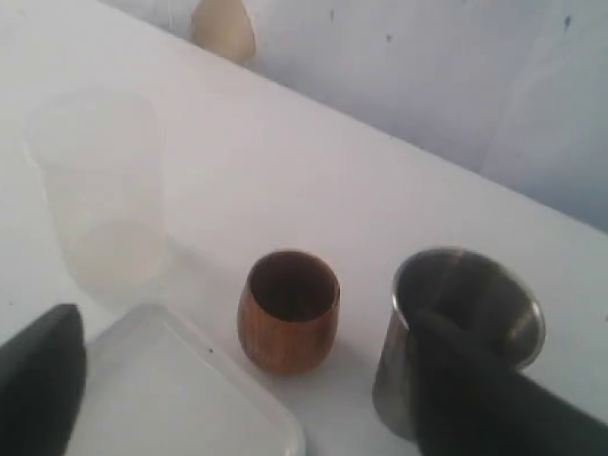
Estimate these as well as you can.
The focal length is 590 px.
To line the hand up with the tray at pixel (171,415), how far left or right, and how far up or down, in inches? Reply in plain English.
=> The offset is 2.5 in left and 8.1 in down.
Is the frosted plastic cup at pixel (95,140) positioned less than 8 in from the arm's fingertips?
=> No.
The gripper must shift which way to line up with the brown wooden cup at pixel (291,296), left or right? Reply in plain English.
=> From what I can see, right.
How far does the arm still need to advance before the fingertips are even with the tray, in inches? Reply in plain English.
=> About 9.4 in along the axis.
